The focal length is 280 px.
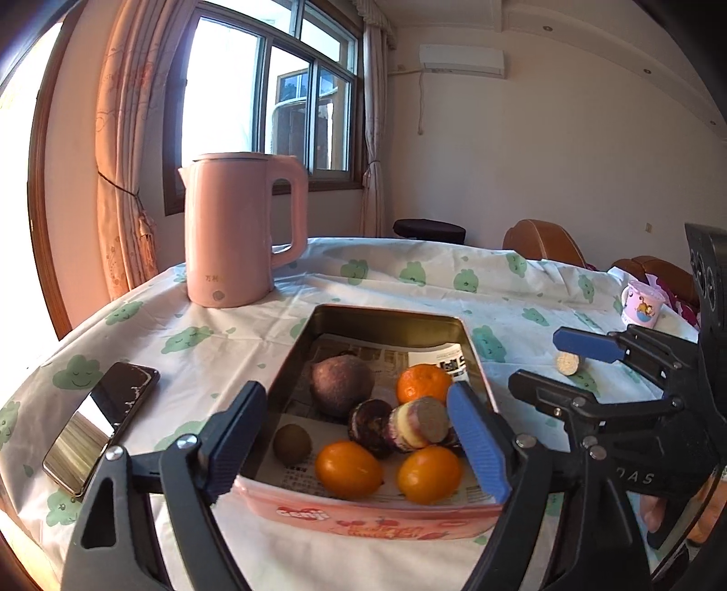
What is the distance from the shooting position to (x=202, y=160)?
280 millimetres

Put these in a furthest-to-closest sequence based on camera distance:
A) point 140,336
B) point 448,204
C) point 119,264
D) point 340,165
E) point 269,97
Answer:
point 448,204, point 340,165, point 269,97, point 119,264, point 140,336

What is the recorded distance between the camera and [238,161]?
295mm

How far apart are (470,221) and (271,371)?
8.303 feet

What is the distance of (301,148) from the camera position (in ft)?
5.382

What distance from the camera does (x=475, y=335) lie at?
32.3 centimetres

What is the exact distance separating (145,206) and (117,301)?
0.665 m

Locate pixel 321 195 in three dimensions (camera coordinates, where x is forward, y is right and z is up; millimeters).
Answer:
(1791, -235, 794)

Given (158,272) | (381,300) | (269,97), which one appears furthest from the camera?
(269,97)

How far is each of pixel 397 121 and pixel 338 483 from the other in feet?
9.287

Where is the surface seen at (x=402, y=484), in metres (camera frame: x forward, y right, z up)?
(0.136, 0.027, -0.100)

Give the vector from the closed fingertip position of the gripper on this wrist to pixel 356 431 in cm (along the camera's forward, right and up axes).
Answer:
(3.7, 0.1, -4.3)

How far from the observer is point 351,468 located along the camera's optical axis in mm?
137

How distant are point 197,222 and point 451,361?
1.153ft

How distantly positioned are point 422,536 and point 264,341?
242mm

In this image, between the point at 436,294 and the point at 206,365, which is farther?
the point at 436,294

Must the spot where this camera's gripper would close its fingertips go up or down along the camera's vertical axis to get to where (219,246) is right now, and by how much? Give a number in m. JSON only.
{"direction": "up", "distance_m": 0.120}

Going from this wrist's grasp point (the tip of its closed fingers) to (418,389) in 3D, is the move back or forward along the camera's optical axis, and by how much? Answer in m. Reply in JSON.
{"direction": "forward", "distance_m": 0.062}

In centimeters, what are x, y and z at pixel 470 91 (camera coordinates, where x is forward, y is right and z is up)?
(178.5, 104.6, 200.5)

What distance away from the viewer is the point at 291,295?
0.403 meters

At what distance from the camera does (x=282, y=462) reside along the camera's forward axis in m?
0.157

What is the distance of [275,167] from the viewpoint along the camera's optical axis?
0.338 meters

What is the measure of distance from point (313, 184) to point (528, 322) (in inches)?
64.94

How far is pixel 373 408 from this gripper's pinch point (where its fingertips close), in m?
0.057

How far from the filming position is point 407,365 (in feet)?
0.874

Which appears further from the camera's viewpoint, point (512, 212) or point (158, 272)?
point (512, 212)

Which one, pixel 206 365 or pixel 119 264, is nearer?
pixel 206 365
